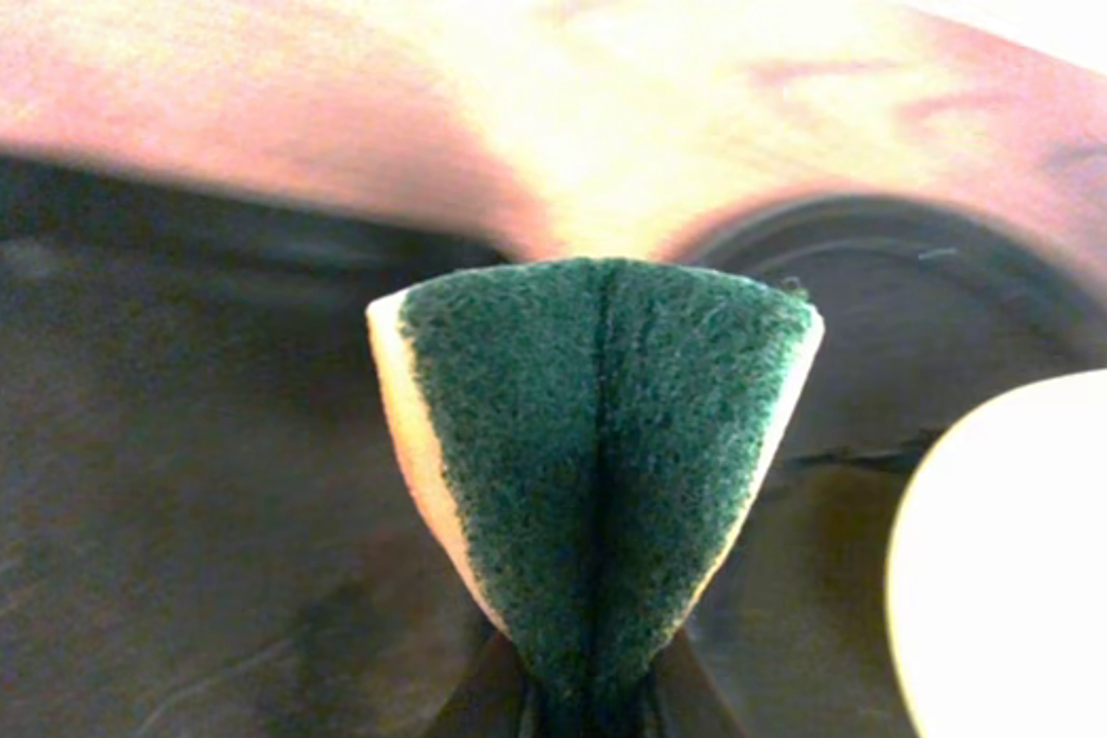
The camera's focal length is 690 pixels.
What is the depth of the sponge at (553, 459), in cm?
8.5
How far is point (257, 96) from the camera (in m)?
0.265
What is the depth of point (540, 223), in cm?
28.9
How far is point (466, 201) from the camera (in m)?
0.281
